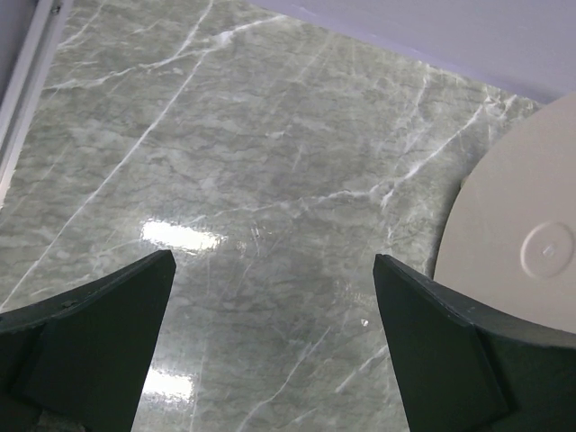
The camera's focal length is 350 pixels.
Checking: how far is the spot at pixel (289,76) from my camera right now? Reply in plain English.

The camera is 338 millimetres from the spot at pixel (289,76).

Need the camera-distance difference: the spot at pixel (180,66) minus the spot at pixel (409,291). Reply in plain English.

It's 213 millimetres deeper.

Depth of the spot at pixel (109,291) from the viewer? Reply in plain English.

That's 97 millimetres.

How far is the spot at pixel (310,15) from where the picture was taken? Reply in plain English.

Close to 347 millimetres.

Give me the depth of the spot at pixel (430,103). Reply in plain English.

That's 363 millimetres.

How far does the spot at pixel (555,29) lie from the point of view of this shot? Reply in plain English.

I'd say 308 millimetres.

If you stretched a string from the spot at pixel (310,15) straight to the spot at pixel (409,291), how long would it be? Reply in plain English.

It's about 328 millimetres.

